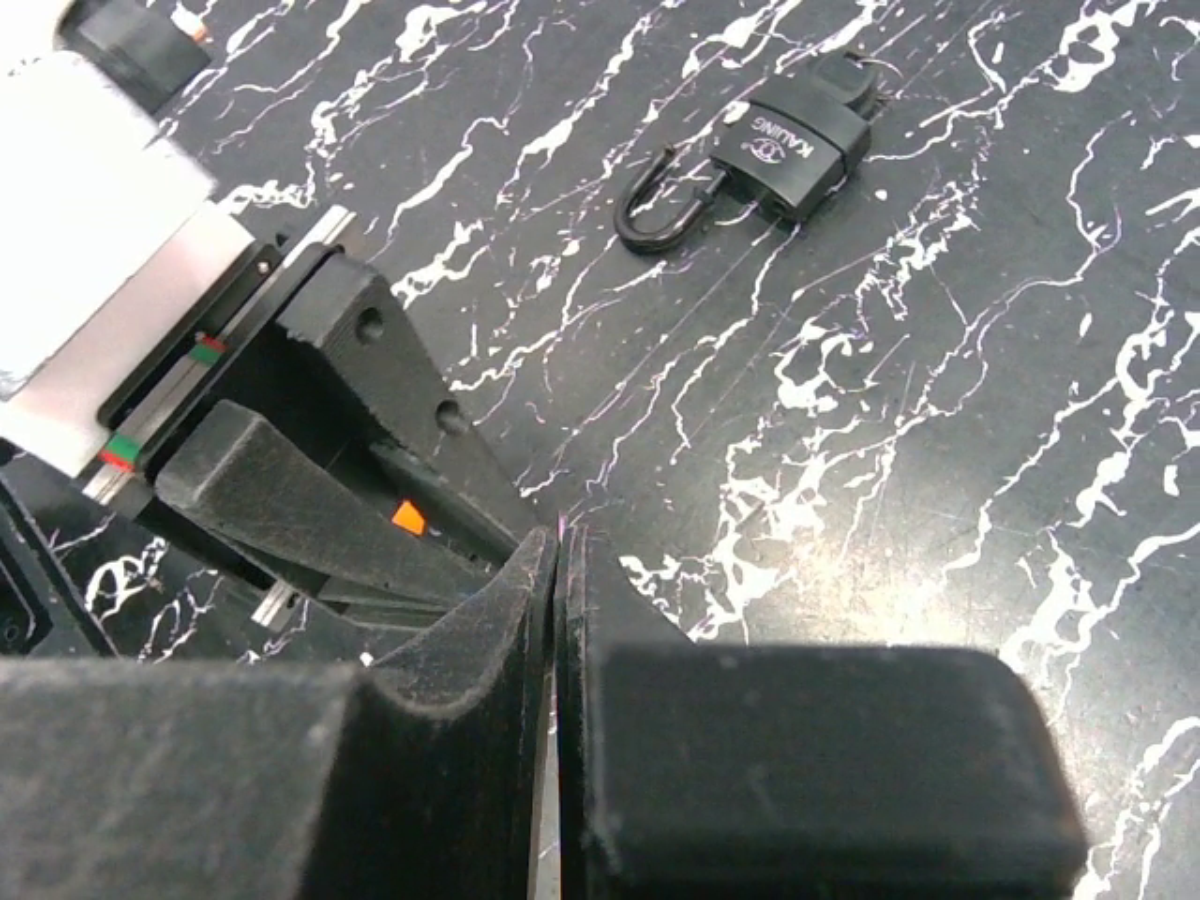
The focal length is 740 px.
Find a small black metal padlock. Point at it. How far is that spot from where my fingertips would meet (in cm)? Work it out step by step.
Where the fingertips would meet: pixel (561, 540), depth ≈ 14.9 cm
Small black metal padlock: pixel (801, 132), depth ≈ 32.0 cm
Ahead = object depth − fingertip depth = 32.0 − 14.9 = 17.1 cm
Right of the fingertips ≈ 9.5 cm
Down from the fingertips ≈ -15.8 cm
Straight-line distance = √(ahead² + right² + down²) = √(17.1² + 9.5² + (-15.8)²) = 25.1 cm
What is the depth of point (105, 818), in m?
0.029
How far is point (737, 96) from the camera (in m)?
0.366
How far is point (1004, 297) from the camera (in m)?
0.308
